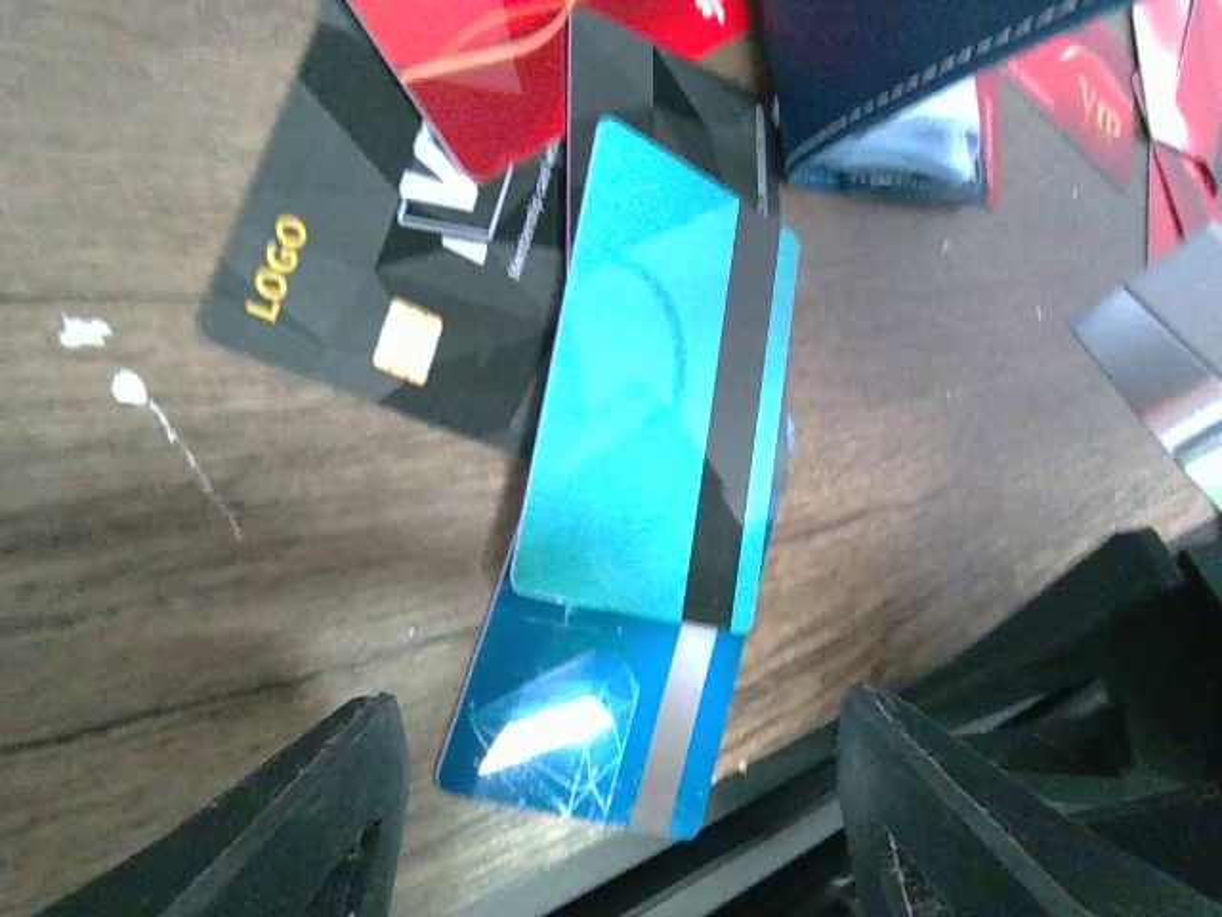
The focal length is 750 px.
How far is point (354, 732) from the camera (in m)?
0.081
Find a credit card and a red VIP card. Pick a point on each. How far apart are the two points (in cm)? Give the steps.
Credit card: pixel (659, 421), depth ~ 13.7 cm
Red VIP card: pixel (478, 62), depth ~ 12.3 cm
Offset in the image plane ~ 6.6 cm
Depth offset = 13.7 - 12.3 = 1.4 cm
Distance = sqrt(offset in the image plane**2 + depth offset**2) = sqrt(6.6**2 + 1.4**2) = 6.7 cm
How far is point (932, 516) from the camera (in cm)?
18.5
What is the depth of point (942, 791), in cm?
6.7
